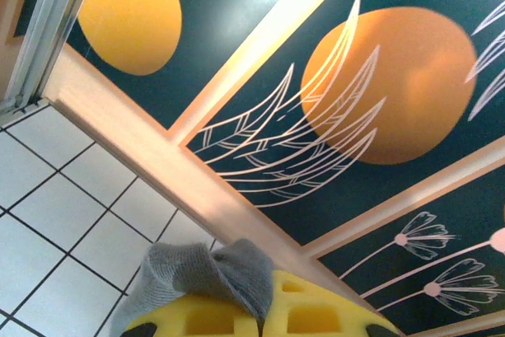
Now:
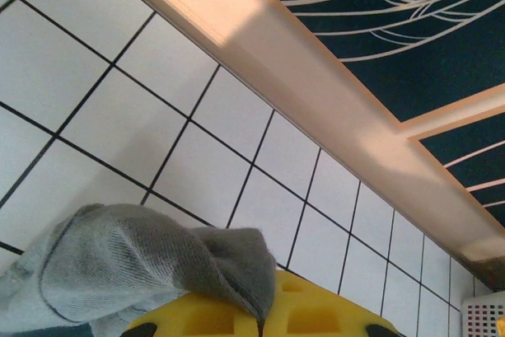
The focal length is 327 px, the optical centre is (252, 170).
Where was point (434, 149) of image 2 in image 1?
[329, 265]
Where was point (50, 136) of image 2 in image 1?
[64, 254]
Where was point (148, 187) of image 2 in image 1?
[123, 290]
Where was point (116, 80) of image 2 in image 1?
[109, 220]
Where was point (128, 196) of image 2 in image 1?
[108, 297]
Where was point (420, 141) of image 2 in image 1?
[318, 259]
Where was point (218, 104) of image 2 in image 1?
[175, 235]
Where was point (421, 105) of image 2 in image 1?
[311, 234]
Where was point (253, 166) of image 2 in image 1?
hidden
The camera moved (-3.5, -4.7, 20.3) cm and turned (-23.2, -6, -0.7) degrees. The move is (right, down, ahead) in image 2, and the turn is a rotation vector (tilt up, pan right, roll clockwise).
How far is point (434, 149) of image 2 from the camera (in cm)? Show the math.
Match in image 1: (329, 265)
Lens distortion: small
Without the rotation = (329, 265) rotated by (23.2, 6, 0.7) degrees = (363, 132)
Disparity in x = 363 − 434 = -71 px
Pixels from centre = 363 − 252 = 111 px
Depth = (focal length × move right − pixels from centre × move ahead) ÷ disparity = (327 × (-3.5) − 111 × 20.3) ÷ (-71) = (-1144.5 − 2253.3) ÷ (-71) = -3397.8 ÷ (-71) = 47.9 cm
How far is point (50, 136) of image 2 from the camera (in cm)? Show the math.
Match in image 1: (64, 254)
Lens distortion: small
Without the rotation = (64, 254) rotated by (23.2, 6, 0.7) degrees = (110, 117)
Disparity in x = 110 − 50 = 60 px
Pixels from centre = 110 − 252 = -142 px
Depth = (focal length × move right − pixels from centre × move ahead) ÷ disparity = (327 × (-3.5) − (-142) × 20.3) ÷ 60 = (-1144.5 − (-2882.6)) ÷ 60 = 1738.1 ÷ 60 = 29.0 cm
